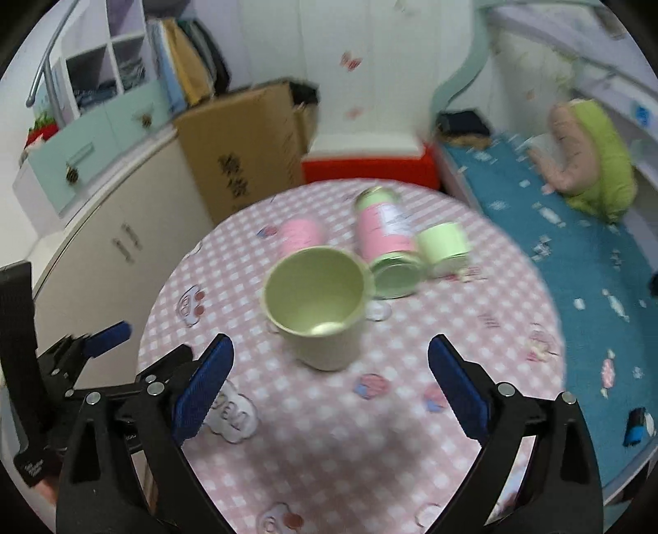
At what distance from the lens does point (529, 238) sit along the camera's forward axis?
0.695 meters

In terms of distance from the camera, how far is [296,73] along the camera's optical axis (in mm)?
1187

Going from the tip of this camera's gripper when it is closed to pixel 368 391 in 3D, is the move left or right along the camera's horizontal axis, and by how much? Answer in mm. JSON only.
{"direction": "right", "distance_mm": 36}

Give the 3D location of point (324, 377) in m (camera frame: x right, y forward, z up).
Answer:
(-0.004, 0.235, -0.108)

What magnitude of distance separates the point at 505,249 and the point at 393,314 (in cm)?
21.1

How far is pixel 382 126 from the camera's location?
56.33 inches

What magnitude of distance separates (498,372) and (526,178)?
1253 millimetres

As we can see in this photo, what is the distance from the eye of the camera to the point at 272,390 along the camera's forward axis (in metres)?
0.229

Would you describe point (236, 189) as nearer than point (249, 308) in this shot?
No

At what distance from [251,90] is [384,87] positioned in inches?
31.86

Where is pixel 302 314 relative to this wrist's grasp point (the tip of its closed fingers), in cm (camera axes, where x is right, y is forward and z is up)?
(-2.6, 11.0, -0.8)

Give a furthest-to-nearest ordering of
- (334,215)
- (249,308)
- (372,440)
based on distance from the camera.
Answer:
1. (334,215)
2. (249,308)
3. (372,440)

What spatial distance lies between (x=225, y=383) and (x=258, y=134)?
0.900m

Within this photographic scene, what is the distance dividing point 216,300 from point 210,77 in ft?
4.349

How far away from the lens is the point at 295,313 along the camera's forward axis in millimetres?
230

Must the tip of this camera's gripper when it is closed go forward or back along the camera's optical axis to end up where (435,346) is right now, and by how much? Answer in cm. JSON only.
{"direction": "back", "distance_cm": 2.7}

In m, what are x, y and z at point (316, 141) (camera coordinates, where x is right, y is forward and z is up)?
(-0.081, 1.428, 0.779)

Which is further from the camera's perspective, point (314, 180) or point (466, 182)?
point (314, 180)

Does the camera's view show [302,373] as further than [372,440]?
Yes

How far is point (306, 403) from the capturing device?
218mm

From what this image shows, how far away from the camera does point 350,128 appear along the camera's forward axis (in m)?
1.464

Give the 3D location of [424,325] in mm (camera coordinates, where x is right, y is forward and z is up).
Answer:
(104, 259, -63)

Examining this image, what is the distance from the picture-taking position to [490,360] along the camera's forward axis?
21.7cm

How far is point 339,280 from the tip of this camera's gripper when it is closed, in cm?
9.2

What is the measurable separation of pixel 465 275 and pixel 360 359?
17.4cm

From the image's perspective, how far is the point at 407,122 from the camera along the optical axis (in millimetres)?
1380

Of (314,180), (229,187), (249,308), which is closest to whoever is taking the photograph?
(249,308)
